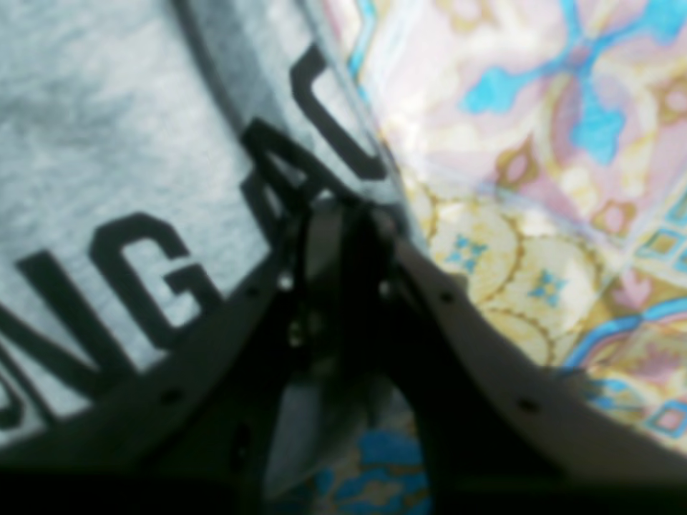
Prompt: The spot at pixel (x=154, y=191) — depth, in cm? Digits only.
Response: 11.4

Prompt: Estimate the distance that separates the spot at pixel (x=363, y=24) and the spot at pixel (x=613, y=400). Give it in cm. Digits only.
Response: 13.8

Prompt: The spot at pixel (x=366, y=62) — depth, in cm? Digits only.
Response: 10.1

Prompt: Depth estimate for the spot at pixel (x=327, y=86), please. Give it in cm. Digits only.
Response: 10.4

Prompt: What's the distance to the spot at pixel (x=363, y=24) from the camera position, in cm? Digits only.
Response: 9.8

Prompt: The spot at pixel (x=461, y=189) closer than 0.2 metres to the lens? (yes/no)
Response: yes

